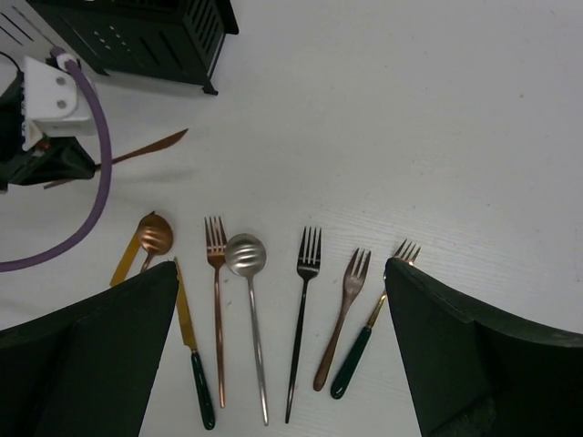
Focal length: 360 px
Query: which way to nudge the arm for the bronze fork seen at (351, 281), left or right
Result: Confirmed: right.
Query: What depth would a depth sensor at the camera report for the bronze fork seen at (351, 281)?
Result: It's roughly 0.413 m from the lens.
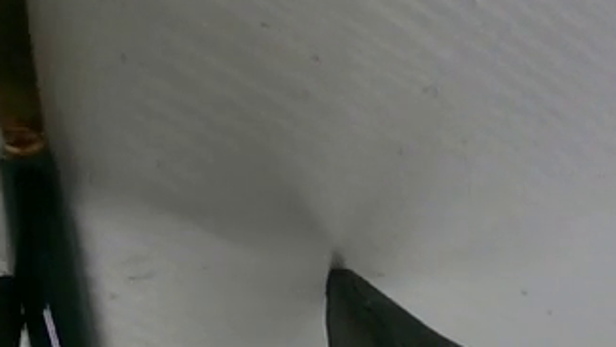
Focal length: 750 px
Query: which way to nudge the arm for the dark handle seen at (48, 328), left or right
Result: Confirmed: left.
Query: What depth would a depth sensor at the camera report for the dark handle seen at (48, 328)?
Result: It's roughly 0.149 m from the lens.
